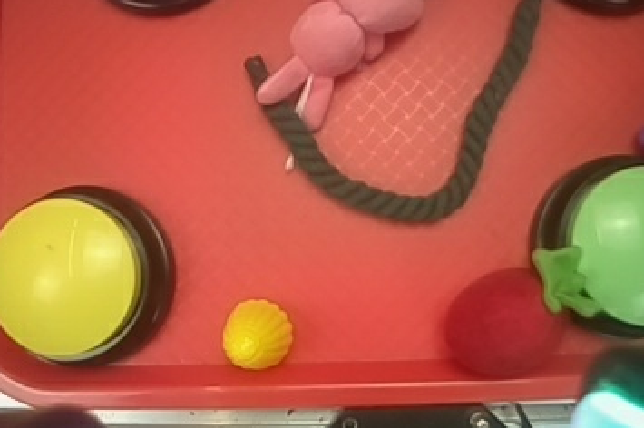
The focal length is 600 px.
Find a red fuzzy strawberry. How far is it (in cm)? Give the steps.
Pixel: (503, 320)
Edges: (474, 283), (526, 375)
Span in the image = sqrt((526 - 474)^2 + (375 - 283)^2) = 106 px
Real span: about 4.5 cm
Distance from the camera = focal length * real span / span in the image = 600 * 4.5 / 106 = 25.5 cm
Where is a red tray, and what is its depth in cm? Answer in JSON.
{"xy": [349, 356], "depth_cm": 28.5}
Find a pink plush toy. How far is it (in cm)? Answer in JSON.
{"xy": [341, 33], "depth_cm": 26.9}
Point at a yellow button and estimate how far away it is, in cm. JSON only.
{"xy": [66, 276], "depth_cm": 25.4}
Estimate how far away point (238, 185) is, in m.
0.290
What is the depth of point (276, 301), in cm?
28.6
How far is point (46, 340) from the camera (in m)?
0.256
